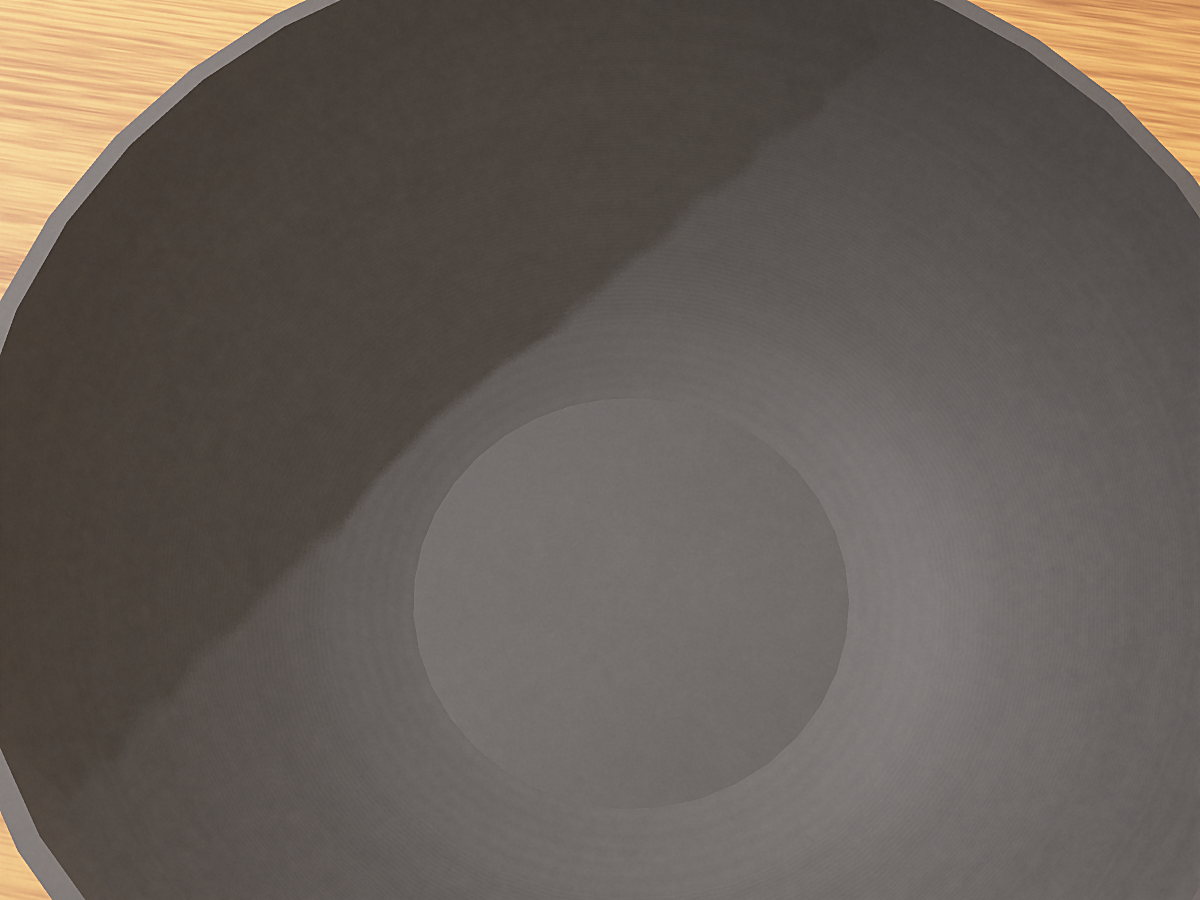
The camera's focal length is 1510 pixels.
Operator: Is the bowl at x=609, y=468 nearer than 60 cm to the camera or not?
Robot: yes
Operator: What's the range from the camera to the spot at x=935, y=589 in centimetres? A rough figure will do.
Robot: 26
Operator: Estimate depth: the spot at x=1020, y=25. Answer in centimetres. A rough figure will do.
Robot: 32
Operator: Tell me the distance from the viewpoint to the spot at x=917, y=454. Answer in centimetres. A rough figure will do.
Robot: 27
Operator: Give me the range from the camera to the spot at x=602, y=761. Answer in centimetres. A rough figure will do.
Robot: 25
